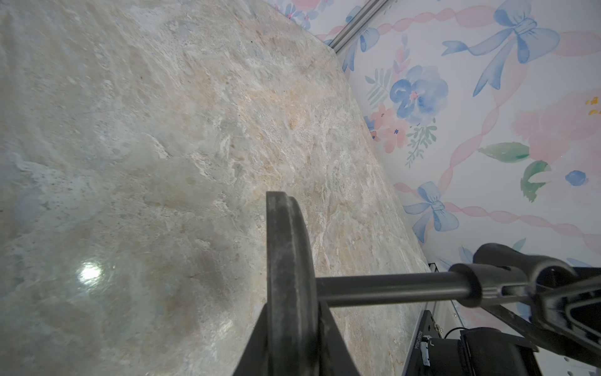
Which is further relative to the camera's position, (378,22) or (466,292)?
(378,22)

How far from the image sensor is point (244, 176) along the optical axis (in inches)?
10.16

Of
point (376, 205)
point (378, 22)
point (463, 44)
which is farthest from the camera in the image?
point (378, 22)

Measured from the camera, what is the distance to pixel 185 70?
0.827 feet

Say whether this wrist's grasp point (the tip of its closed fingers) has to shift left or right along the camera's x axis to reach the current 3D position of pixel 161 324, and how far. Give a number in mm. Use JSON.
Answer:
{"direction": "left", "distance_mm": 101}

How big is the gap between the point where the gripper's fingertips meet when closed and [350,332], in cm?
24.4

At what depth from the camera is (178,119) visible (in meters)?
0.223

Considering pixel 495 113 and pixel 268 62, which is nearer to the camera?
pixel 268 62

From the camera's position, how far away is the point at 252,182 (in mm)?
262

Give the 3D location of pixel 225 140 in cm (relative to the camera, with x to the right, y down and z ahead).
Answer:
(-8.7, -5.8, 25.7)

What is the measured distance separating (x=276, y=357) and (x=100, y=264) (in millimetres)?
151

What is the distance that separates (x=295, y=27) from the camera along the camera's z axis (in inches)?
20.92

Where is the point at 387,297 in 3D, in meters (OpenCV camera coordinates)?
(0.055, 0.060, 0.127)

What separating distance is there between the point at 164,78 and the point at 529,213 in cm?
75.4

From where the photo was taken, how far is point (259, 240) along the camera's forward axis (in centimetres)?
24.1

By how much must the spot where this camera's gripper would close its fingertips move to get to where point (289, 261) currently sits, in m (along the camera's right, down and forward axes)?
(-0.003, -0.025, -0.014)

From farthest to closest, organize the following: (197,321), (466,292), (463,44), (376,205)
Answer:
(463,44), (376,205), (197,321), (466,292)

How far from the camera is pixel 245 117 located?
29.3cm

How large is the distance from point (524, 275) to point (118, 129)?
12.92 inches

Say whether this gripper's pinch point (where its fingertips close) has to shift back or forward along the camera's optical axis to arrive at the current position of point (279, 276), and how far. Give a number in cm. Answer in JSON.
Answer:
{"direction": "back", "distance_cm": 1.7}

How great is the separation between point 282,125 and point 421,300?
0.949 ft

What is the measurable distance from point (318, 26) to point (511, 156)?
1.952ft

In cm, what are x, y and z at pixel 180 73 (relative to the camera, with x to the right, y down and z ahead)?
(-13.5, -12.8, 24.4)

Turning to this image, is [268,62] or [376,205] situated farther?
[376,205]

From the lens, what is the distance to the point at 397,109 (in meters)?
0.636

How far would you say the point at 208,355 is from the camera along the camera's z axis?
0.170 meters

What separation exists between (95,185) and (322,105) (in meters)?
0.426
